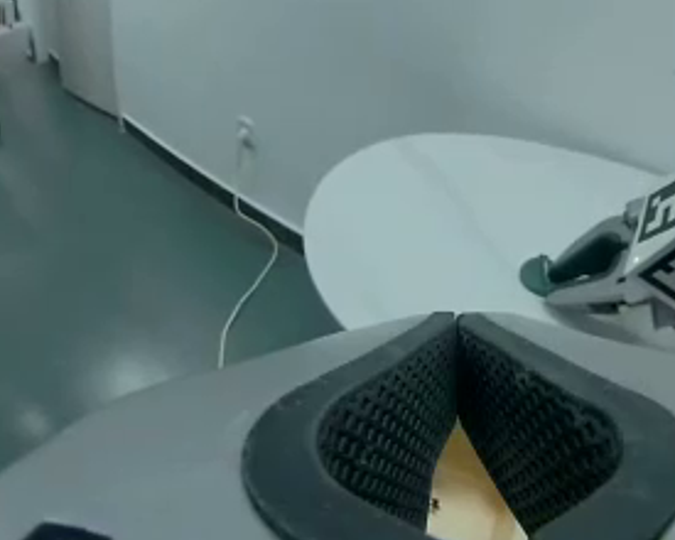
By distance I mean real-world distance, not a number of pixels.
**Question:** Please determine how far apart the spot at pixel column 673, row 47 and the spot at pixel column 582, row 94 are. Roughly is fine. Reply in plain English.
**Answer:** The 3D distance between the spot at pixel column 673, row 47 and the spot at pixel column 582, row 94 comes to 0.21 m.

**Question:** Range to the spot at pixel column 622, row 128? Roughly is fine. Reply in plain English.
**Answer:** The spot at pixel column 622, row 128 appears at a camera distance of 0.57 m.

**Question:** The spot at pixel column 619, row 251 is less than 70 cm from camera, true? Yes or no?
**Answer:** yes

